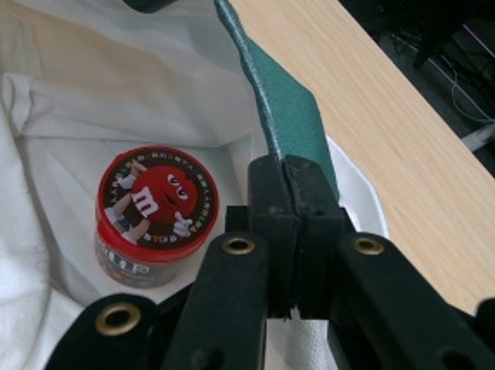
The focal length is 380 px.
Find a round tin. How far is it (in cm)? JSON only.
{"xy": [158, 192], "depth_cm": 19.8}
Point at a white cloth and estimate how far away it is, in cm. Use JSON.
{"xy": [38, 78], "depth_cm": 25.3}
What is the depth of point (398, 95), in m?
0.464
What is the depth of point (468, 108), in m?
1.718
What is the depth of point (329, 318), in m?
0.078
